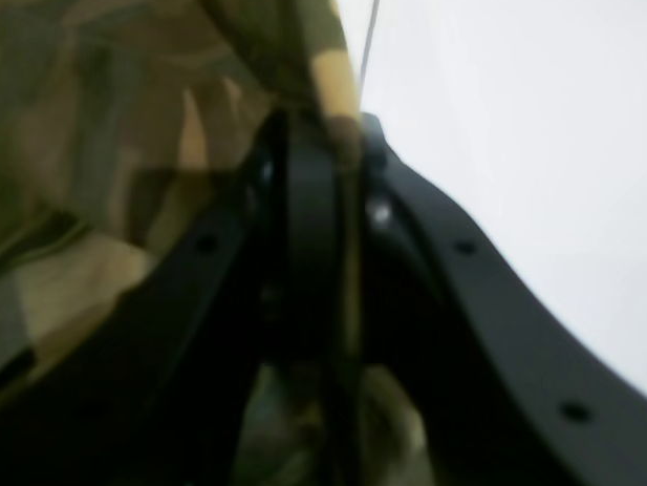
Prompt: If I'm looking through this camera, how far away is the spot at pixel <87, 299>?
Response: 5.3 inches

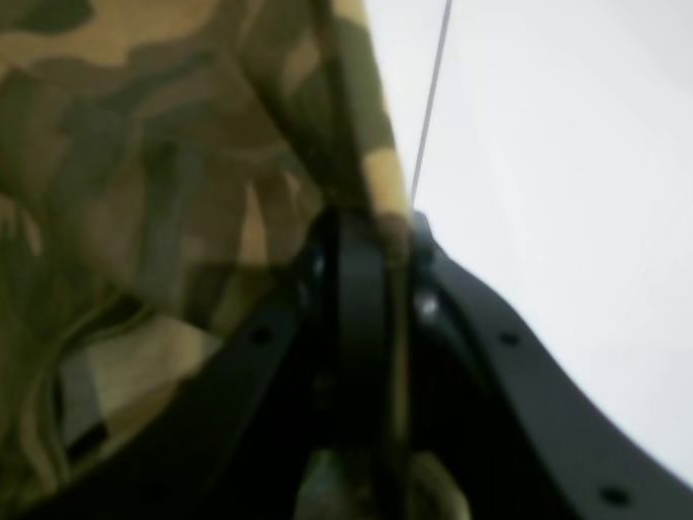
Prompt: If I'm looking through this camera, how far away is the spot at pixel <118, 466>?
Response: 2.4 inches

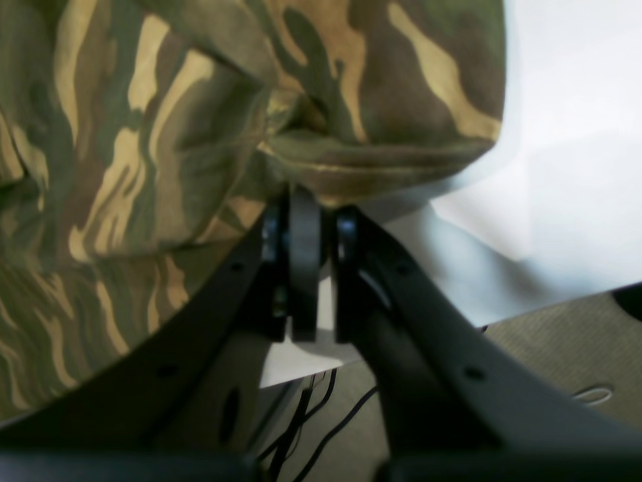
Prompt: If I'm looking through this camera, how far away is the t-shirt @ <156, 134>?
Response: 5.0 inches

